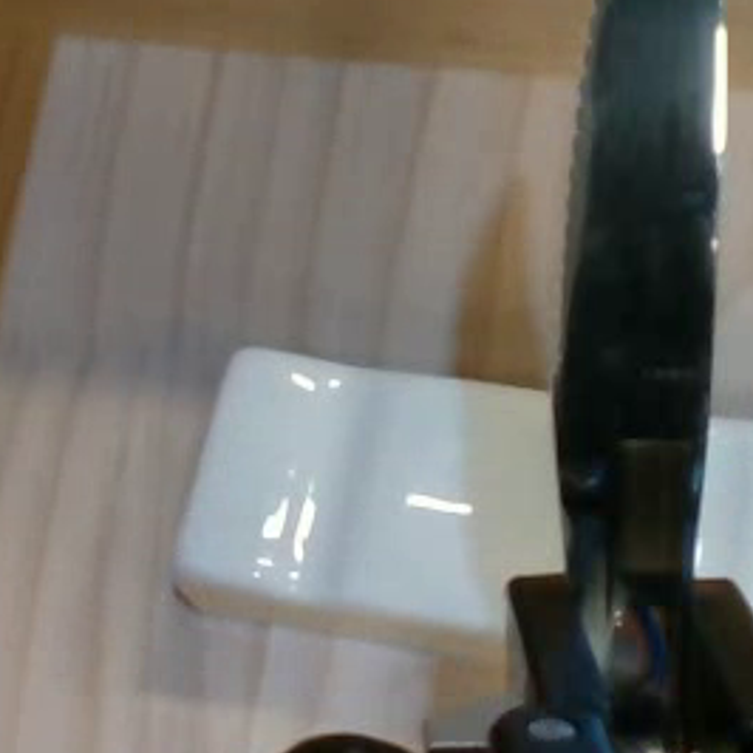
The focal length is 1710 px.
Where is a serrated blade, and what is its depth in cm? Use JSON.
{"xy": [632, 392], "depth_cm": 16.5}
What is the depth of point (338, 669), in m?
0.300
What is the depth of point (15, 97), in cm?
34.1
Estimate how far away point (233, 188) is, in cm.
32.9
